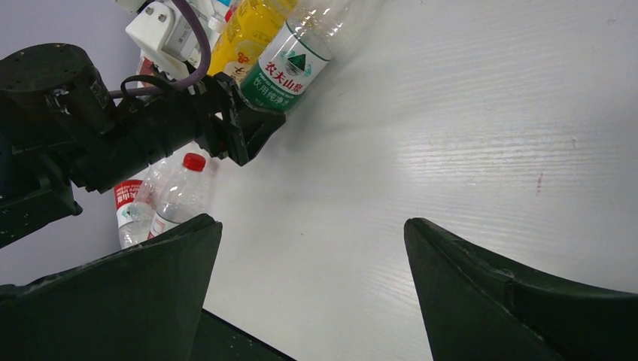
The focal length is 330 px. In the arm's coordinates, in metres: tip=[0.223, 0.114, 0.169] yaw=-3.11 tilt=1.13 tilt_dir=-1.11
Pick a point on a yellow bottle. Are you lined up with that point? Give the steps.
Yellow bottle: pixel (259, 15)
Going straight down, the gripper lands at: (444, 215)
Gap right in the picture ~ -0.171 m
Gap up in the picture ~ 0.217 m
Picture right, in the arm's axes = (cos(yaw), sin(yaw)) = (cos(-3.11), sin(-3.11)) = (-1.000, -0.032)
Picture up, in the arm's axes = (-sin(yaw), cos(yaw)) = (0.032, -1.000)
Move = gap right * picture right + gap up * picture up = -0.171 * (-1.000, -0.032) + 0.217 * (0.032, -1.000) = (0.178, -0.212) m
New position = tip + move = (0.223, 0.114) + (0.178, -0.212) = (0.401, -0.098) m
Distance to move = sqrt(0.178**2 + (-0.212)**2) = 0.277 m
Lined up (within 0.02 m)? 0.277 >= 0.02, so no
